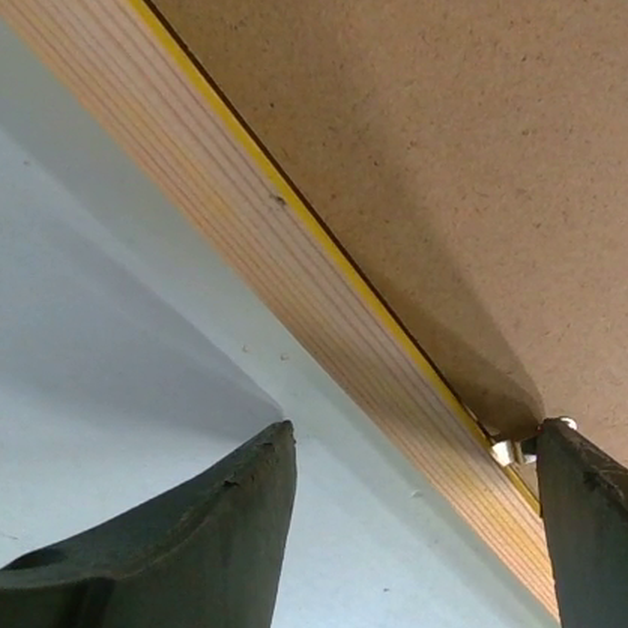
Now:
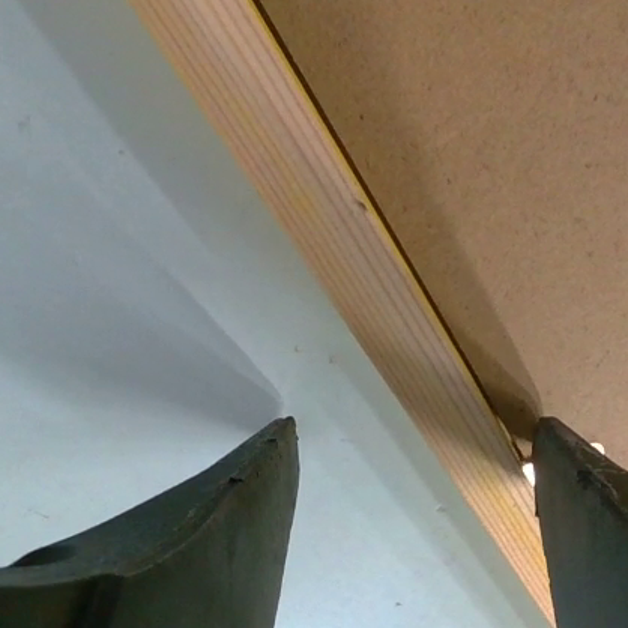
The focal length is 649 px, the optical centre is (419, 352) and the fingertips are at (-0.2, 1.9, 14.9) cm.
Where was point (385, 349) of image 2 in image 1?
[328, 347]
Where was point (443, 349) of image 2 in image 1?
[389, 340]
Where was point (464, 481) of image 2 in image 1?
[428, 467]
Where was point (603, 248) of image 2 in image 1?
[551, 218]
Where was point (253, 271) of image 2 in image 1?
[193, 277]
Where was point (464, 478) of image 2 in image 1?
[427, 464]
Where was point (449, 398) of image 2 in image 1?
[402, 389]
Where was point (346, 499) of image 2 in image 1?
[320, 493]
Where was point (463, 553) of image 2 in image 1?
[446, 535]
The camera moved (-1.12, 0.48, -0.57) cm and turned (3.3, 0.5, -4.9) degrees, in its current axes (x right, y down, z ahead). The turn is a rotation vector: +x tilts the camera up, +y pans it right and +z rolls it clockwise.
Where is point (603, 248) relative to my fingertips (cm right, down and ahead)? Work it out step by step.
Same point in image 1: (551, 218)
Lens distortion: small
Corrected for the turn = (551, 218) rotated by (-3.3, -0.5, 4.9) degrees = (553, 268)
Disparity in x = 553 - 603 = -50 px
Pixels from centre = 553 - 419 = 134 px
Depth = (focal length · move right - pixels from centre · move ahead) / disparity = (649 · (-1.12) - 134 · (-0.57)) / (-50) = (-726.88 - (-76.38)) / (-50) = -650.5 / (-50) = 13.0 cm
Right of the camera = (x - centre x) · depth / focal length = (603 - 419) · 13.0 / 649 = 3.7 cm
Down from the camera = (y - centre y) · depth / focal length = (248 - 352) · 13.0 / 649 = -2.1 cm
From the fingertips = (right, down, depth) - fingertips = (3.7, -2.1, 13.0) - (-0.2, 1.9, 14.9) = (3.9, -4.0, -1.9) cm
Would closing now pinch that exact spot? no
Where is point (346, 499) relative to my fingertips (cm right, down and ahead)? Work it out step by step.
Same point in image 1: (320, 493)
Lens distortion: small
Corrected for the turn = (320, 493) rotated by (-3.3, -0.5, 4.9) degrees = (299, 523)
Disparity in x = 299 - 346 = -47 px
Pixels from centre = 299 - 419 = -120 px
Depth = (focal length · move right - pixels from centre · move ahead) / disparity = (649 · (-1.12) - (-120) · (-0.57)) / (-47) = (-726.88 - 68.4) / (-47) = -795.28 / (-47) = 16.9 cm
Right of the camera = (x - centre x) · depth / focal length = (346 - 419) · 16.9 / 649 = -1.9 cm
Down from the camera = (y - centre y) · depth / focal length = (499 - 352) · 16.9 / 649 = 3.8 cm
From the fingertips = (right, down, depth) - fingertips = (-1.9, 3.8, 16.9) - (-0.2, 1.9, 14.9) = (-1.7, 1.9, 2.0) cm
Would closing now pinch that exact spot? no
